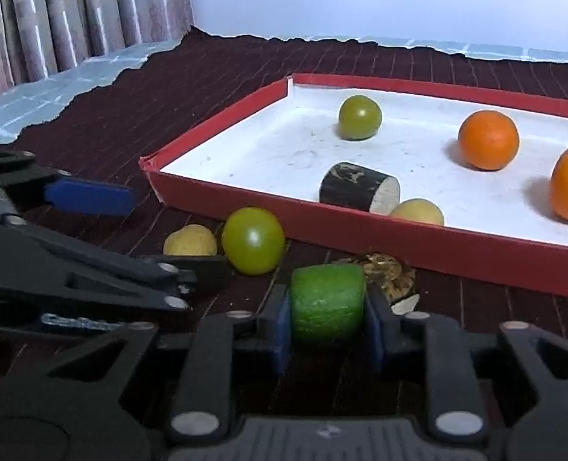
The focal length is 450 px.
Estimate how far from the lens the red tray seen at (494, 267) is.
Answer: 18.7 cm
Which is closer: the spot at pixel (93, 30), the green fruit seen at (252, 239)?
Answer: the green fruit seen at (252, 239)
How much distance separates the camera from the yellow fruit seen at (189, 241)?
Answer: 22.7 cm
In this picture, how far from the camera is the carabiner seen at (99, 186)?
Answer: This photo doesn't show any carabiner.
